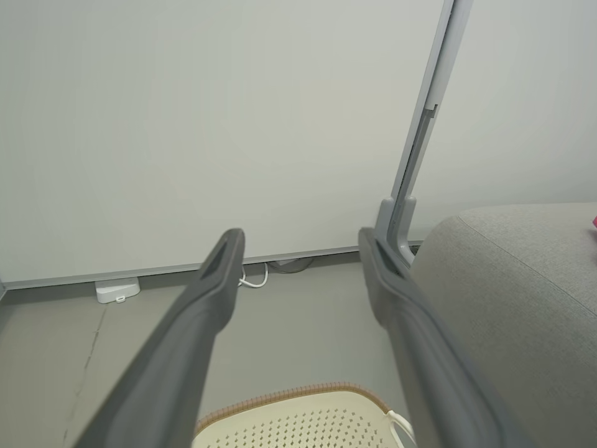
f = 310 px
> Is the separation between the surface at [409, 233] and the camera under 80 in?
Yes.
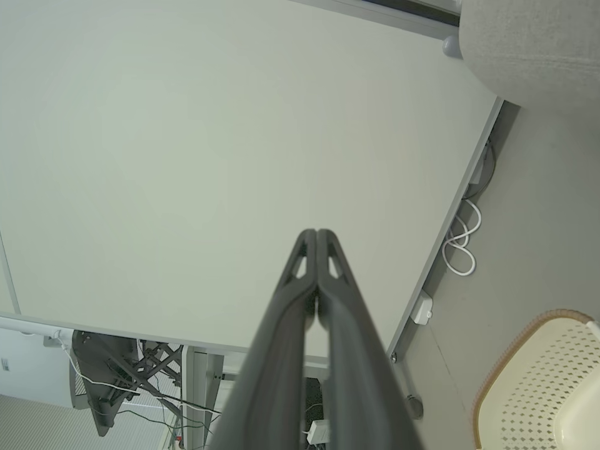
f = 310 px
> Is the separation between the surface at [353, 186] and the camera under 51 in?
Yes.
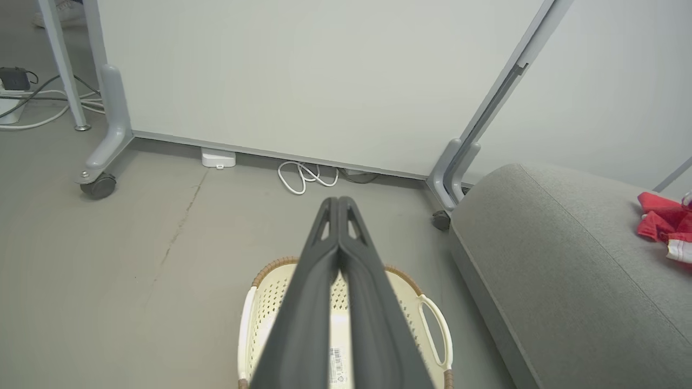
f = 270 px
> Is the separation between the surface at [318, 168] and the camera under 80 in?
Yes.
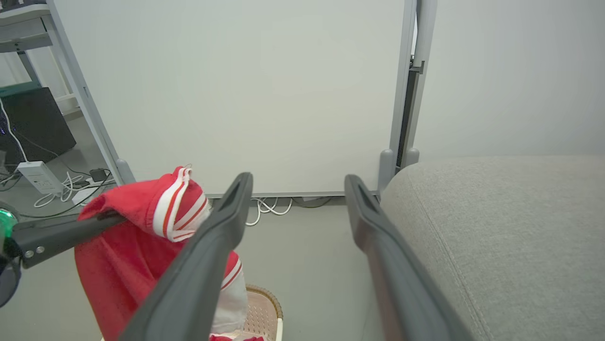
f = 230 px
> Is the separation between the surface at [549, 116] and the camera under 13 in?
No.
